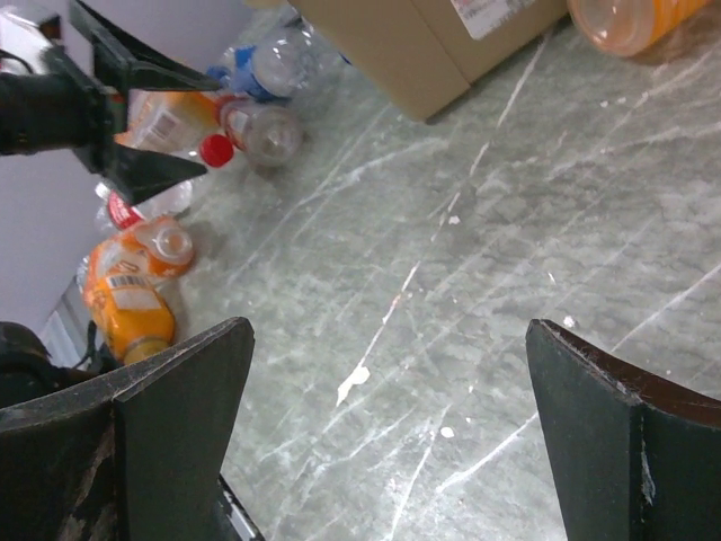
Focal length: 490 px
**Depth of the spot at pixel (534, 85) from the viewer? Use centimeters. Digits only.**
33.8

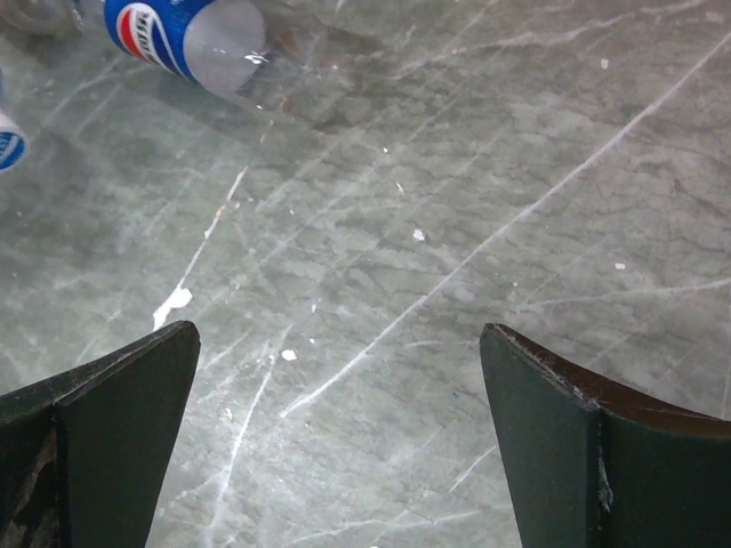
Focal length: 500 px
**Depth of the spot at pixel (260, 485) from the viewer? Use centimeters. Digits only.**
25.8

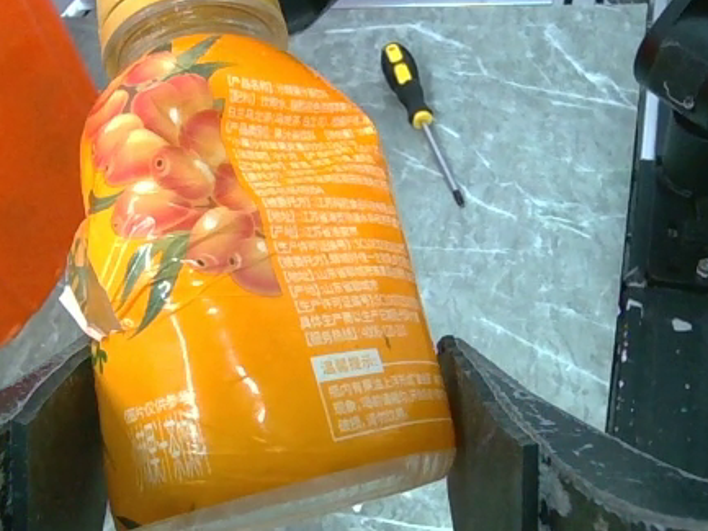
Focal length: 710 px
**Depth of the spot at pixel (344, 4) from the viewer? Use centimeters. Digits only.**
80.7

